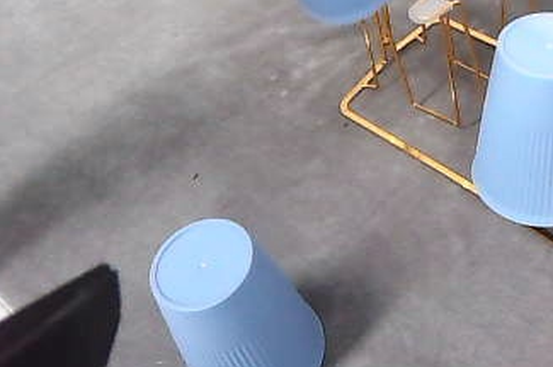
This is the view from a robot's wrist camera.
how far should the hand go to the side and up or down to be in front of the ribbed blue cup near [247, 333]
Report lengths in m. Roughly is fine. 0.07 m to the left, then 0.19 m down
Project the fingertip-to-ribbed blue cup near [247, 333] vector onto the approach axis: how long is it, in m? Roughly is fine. 0.23 m
